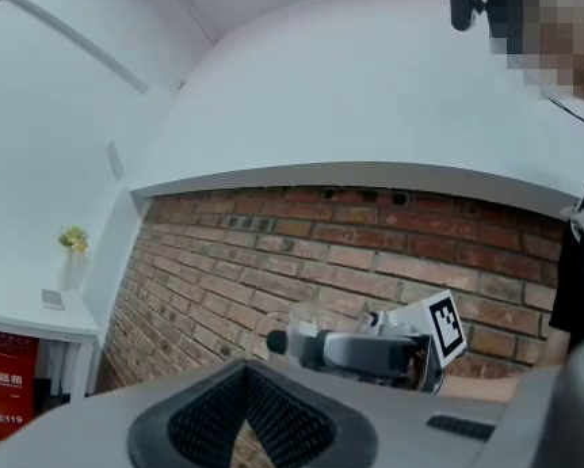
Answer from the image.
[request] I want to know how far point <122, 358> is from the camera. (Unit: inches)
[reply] 25.6 in.
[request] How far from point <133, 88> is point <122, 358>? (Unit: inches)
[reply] 63.3 in.
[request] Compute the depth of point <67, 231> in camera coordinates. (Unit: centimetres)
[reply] 62.8 cm.
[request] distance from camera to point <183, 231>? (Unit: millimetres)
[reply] 790 mm.
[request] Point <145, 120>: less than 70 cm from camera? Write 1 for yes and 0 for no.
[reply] 0
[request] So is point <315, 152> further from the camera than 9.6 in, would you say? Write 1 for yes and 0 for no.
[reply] 1
